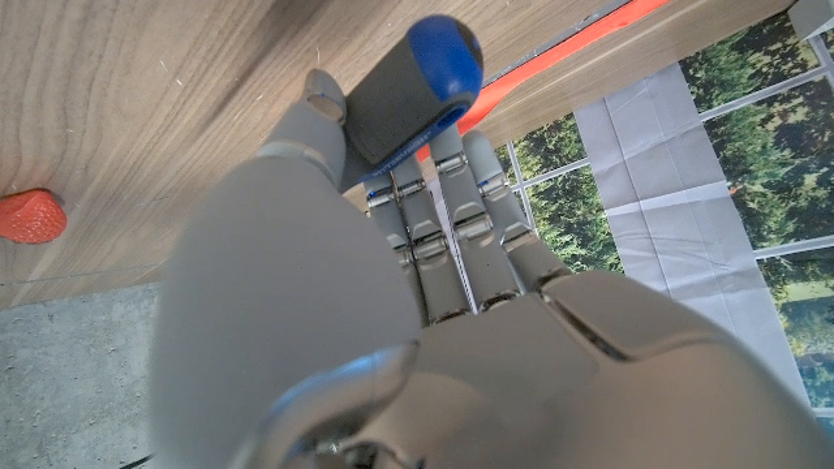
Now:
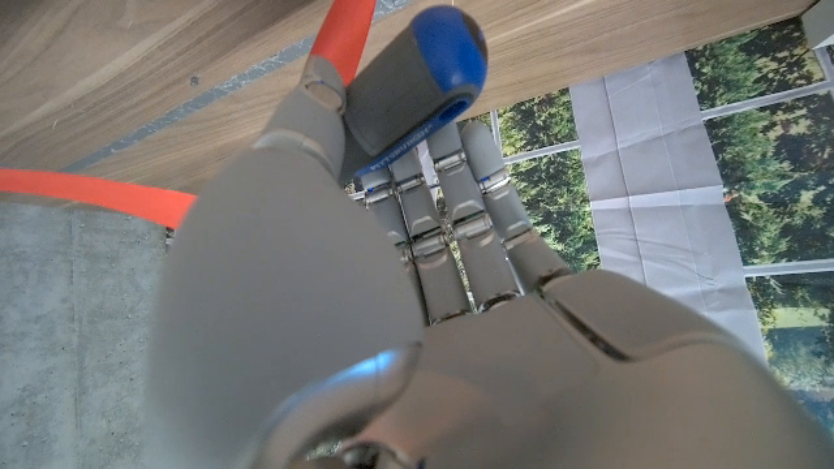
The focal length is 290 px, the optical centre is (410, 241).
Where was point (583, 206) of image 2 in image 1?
[599, 215]
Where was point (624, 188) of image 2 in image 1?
[634, 194]
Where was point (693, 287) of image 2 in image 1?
[708, 273]
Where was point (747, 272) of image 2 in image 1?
[757, 255]
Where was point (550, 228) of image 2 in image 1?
[572, 237]
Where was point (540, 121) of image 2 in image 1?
[551, 146]
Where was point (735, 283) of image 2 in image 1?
[747, 266]
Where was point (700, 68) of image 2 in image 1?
[694, 73]
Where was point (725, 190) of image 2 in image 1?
[729, 184]
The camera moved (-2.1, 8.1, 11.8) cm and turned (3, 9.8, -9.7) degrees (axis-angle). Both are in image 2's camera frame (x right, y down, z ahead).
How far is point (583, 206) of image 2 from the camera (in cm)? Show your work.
Match in image 1: (599, 215)
Lens distortion: small
Without the rotation = (599, 215) rotated by (-3, -9.8, 9.7) degrees = (535, 257)
Parallax in y = 257 − 206 = 51 px
Pixels from centre = 257 − 241 = 16 px
Depth = (focal length × move down − pixels from centre × move ahead) / parallax = (290 × 8.1 − 16 × 11.8) / 51 = (2349 − 188.8) / 51 = 2160.2 / 51 = 42.4 cm
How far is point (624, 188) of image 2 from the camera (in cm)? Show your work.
Match in image 1: (634, 194)
Lens distortion: small
Without the rotation = (634, 194) rotated by (-3, -9.8, 9.7) degrees = (566, 244)
Parallax in x = 566 − 624 = -58 px
Pixels from centre = 566 − 410 = 156 px
Depth = (focal length × move right − pixels from centre × move ahead) / parallax = (290 × (-2.1) − 156 × 11.8) / (-58) = (-609 − 1840.8) / (-58) = -2449.8 / (-58) = 42.2 cm
